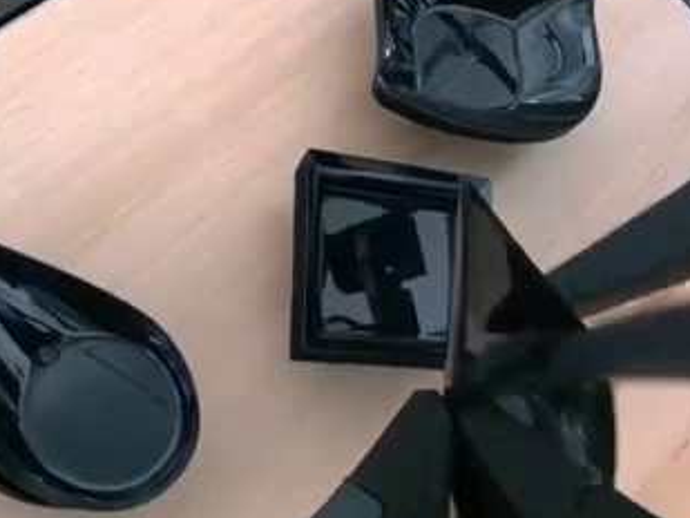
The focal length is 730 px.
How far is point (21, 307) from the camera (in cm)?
18.2
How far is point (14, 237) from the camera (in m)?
0.20
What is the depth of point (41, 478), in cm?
17.4
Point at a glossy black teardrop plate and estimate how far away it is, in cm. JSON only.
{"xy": [56, 378], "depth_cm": 18.5}
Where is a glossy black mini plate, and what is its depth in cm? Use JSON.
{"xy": [374, 206], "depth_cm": 23.0}
